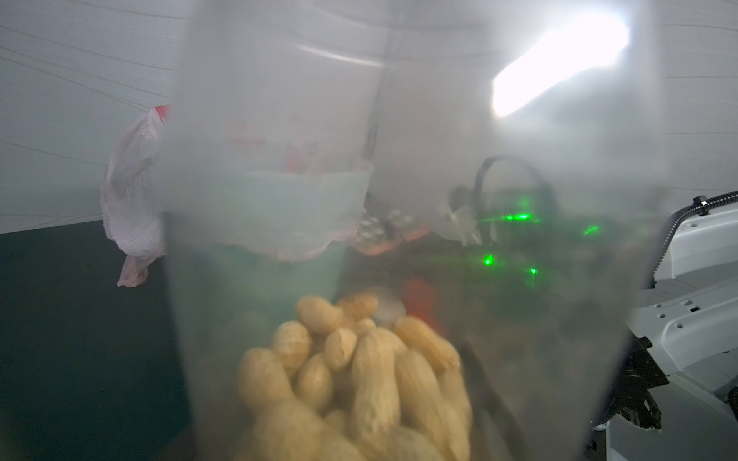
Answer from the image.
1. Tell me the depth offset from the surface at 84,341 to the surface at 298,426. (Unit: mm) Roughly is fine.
-247 mm
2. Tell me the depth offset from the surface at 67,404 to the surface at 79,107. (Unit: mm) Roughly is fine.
148 mm
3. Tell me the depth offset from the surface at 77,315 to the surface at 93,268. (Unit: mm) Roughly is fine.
62 mm
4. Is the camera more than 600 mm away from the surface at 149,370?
no
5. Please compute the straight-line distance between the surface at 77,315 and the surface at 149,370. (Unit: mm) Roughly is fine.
132 mm
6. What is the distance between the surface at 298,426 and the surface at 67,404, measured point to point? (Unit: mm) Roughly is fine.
367 mm
